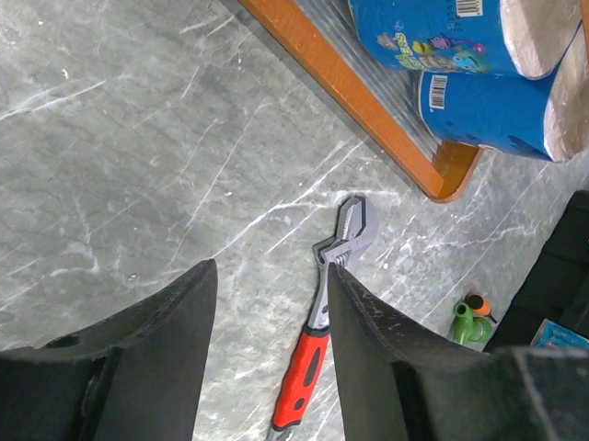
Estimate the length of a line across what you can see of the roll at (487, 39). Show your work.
Real span ~ 12.4 cm
Edge pixels: (360, 39), (571, 39)
Apparent span = 571 - 360 = 211 px
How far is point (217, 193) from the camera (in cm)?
26.1
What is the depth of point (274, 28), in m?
0.22
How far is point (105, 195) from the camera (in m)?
0.22
